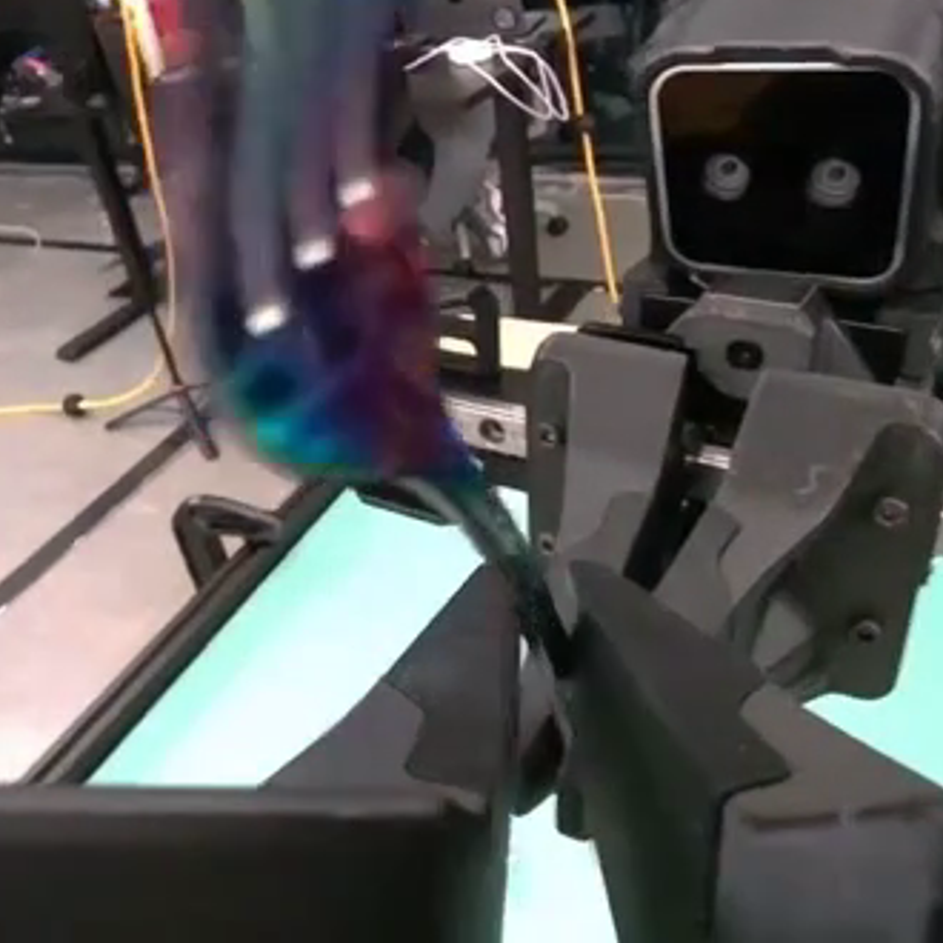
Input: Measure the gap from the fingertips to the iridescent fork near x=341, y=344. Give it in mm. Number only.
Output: 56
